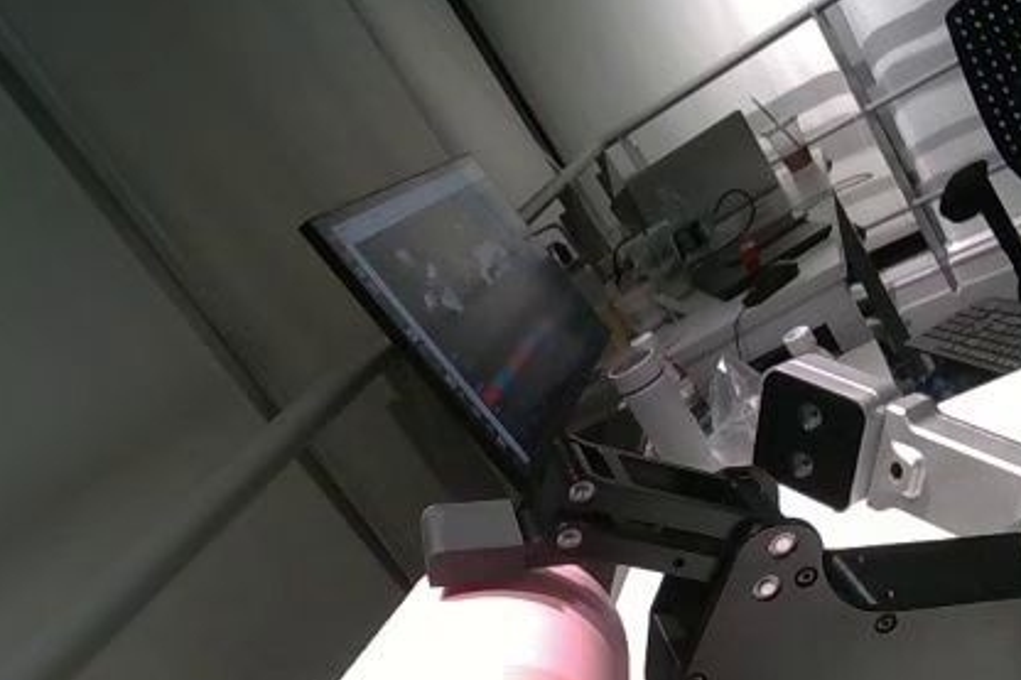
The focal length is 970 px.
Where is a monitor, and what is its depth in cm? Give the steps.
Position in the image: (430, 251)
Opposite edges: (384, 193), (569, 413)
Apparent size = √((569 − 384)² + (413 − 193)²) = 287 px
Physical size ≈ 35.5 cm
Depth = focal length × physical size ÷ apparent size = 970 × 35.5 ÷ 287 = 120.0 cm
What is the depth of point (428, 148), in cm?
237.6
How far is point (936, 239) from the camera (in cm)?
293.9
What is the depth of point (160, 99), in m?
1.476
